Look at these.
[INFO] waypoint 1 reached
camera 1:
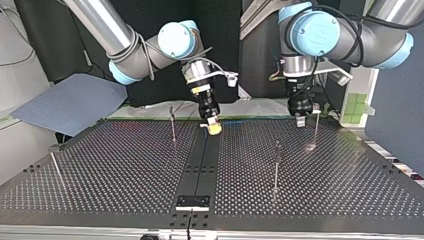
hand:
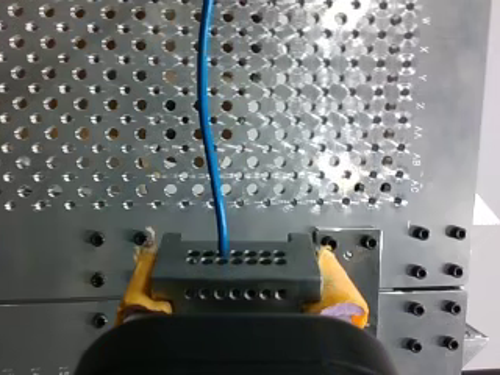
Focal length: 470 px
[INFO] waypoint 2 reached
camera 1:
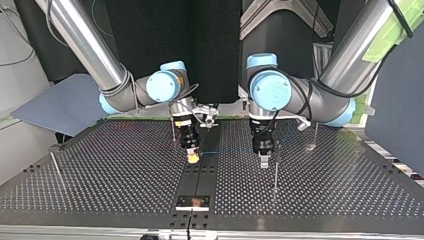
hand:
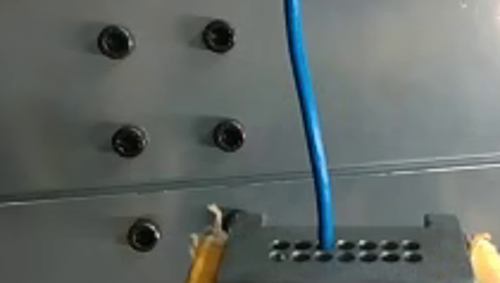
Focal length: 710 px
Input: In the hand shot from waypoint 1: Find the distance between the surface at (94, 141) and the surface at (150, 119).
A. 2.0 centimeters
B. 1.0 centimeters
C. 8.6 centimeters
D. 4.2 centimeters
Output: D
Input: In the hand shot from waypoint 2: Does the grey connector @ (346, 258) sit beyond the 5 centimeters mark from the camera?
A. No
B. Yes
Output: B
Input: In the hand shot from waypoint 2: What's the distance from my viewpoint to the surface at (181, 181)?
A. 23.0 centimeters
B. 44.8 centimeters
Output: A
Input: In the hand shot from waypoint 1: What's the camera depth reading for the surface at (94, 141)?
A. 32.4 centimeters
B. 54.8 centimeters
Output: A
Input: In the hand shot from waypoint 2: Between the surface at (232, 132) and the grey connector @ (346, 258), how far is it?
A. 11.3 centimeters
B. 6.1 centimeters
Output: A
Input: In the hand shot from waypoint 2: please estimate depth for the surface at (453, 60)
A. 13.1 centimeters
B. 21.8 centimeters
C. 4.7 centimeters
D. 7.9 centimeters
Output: B
